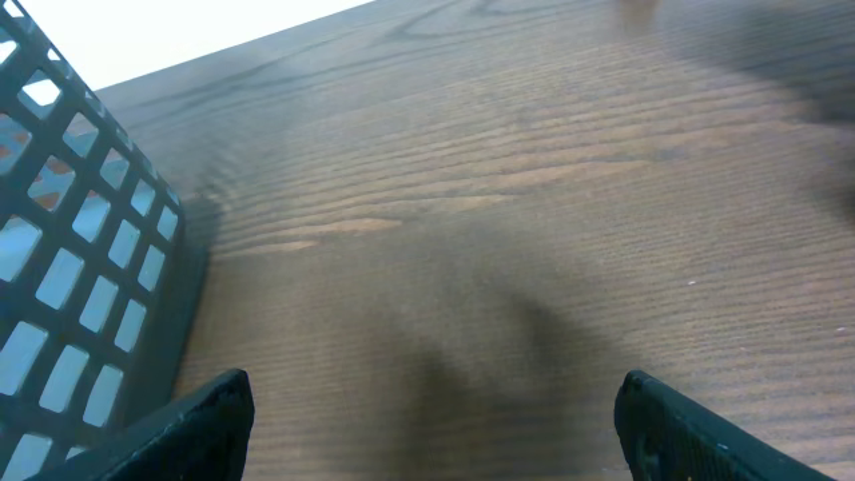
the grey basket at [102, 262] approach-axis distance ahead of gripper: 11 centimeters
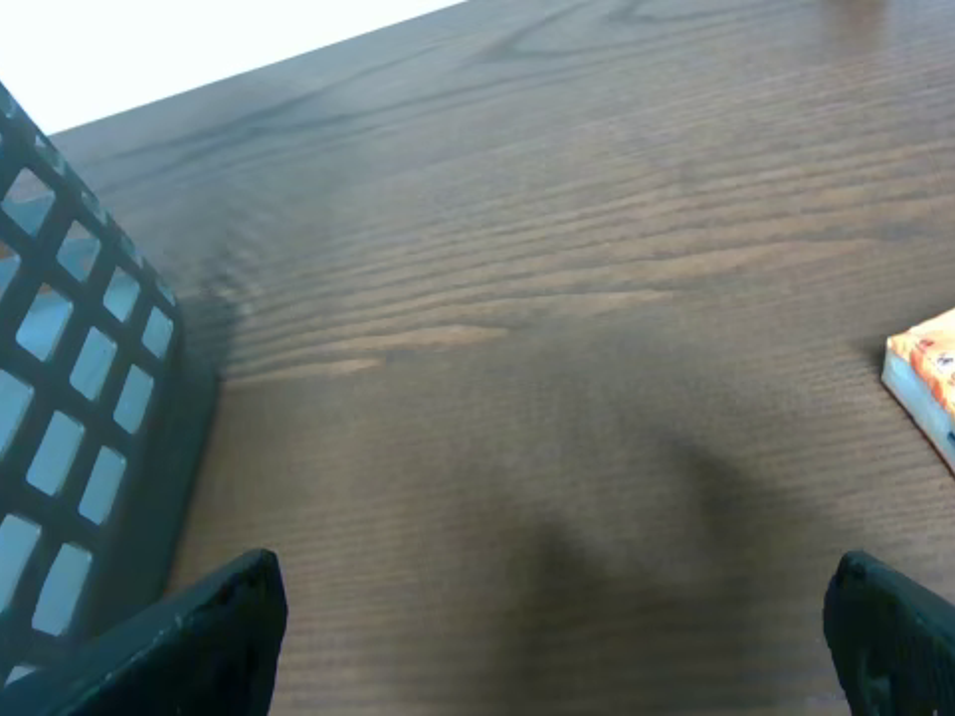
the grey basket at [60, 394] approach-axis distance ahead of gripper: 11 centimeters
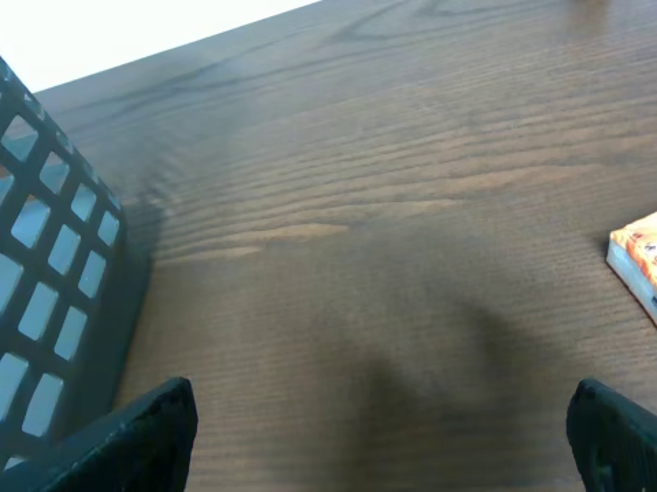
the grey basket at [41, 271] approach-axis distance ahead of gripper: 11 centimeters
